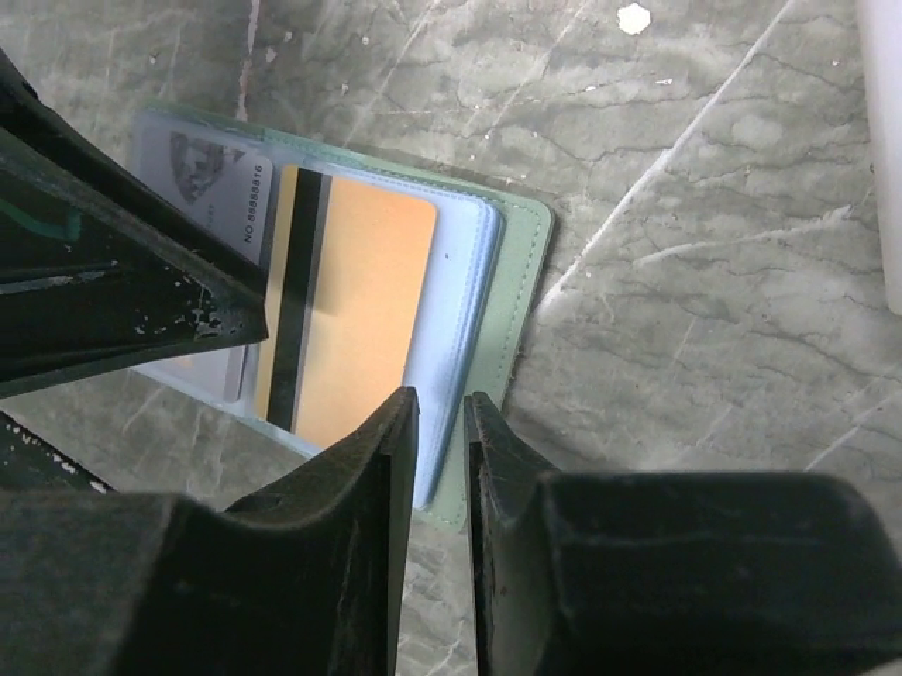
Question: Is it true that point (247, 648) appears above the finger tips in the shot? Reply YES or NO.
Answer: NO.

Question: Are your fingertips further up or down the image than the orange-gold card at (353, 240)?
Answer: In the image, the fingertips appear further down.

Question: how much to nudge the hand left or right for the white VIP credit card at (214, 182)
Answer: 77 mm left, approximately.

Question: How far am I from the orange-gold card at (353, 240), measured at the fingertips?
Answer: The fingertips are 53 mm from the orange-gold card at (353, 240).

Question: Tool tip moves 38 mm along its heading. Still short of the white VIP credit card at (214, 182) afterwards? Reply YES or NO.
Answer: YES

